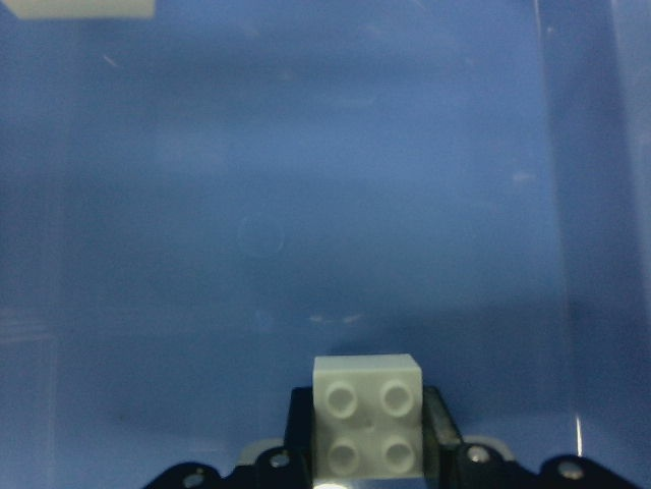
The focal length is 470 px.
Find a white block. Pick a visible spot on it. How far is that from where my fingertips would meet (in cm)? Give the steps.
Where the fingertips would meet: at (364, 415), depth ≈ 16.0 cm
White block: at (367, 394), depth ≈ 13.4 cm
Forward = object depth - fingertip depth = 13.4 - 16.0 = -2.6 cm
Right of the fingertips ≈ -0.1 cm
Down from the fingertips ≈ -1.5 cm
Straight-line distance = sqrt(forward^2 + right^2 + down^2) = sqrt((-2.6)^2 + (-0.1)^2 + (-1.5)^2) = 3.0 cm
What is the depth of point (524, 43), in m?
0.182
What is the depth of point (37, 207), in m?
0.159
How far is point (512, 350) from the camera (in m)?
0.166
